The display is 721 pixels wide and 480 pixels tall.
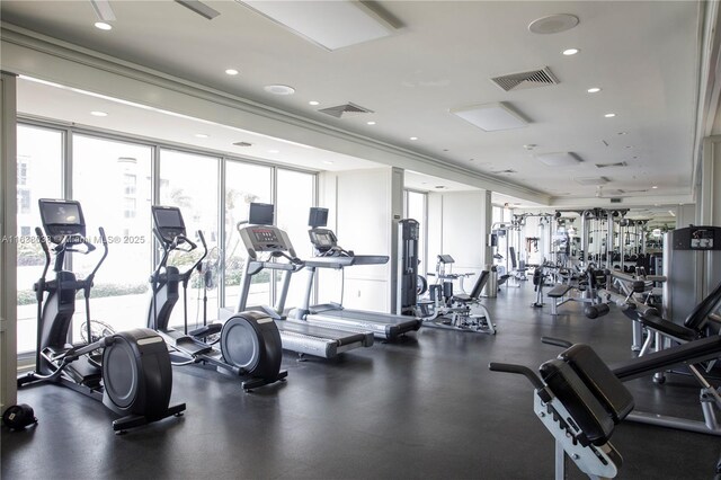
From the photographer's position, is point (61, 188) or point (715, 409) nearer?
point (715, 409)

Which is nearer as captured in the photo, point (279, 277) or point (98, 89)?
point (98, 89)

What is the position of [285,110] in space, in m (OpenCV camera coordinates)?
(-0.94, -1.63, 5.84)

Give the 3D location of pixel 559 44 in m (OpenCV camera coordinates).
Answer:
(1.58, -1.56, 3.69)

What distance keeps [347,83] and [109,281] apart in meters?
3.97

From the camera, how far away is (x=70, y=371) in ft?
13.9

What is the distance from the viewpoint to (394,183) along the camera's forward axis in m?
8.09

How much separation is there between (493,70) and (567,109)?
1785mm

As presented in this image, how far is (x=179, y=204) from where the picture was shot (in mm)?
6711

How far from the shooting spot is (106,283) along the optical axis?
5965 millimetres

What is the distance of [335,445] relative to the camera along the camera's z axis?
3.17 meters

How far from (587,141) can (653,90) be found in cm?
262

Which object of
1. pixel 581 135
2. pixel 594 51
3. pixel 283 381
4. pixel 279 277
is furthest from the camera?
pixel 279 277

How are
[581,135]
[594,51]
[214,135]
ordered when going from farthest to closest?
[581,135]
[214,135]
[594,51]

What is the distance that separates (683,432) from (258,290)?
20.6ft

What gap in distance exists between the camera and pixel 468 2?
3057 mm

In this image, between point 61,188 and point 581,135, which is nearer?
point 61,188

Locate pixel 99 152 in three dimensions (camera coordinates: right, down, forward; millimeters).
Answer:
(-3288, -1101, 5840)

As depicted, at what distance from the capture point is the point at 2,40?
343 cm

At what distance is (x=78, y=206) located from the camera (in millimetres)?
4312

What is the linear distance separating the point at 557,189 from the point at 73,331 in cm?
1348

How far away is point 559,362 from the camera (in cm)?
192

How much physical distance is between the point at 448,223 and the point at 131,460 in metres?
10.1
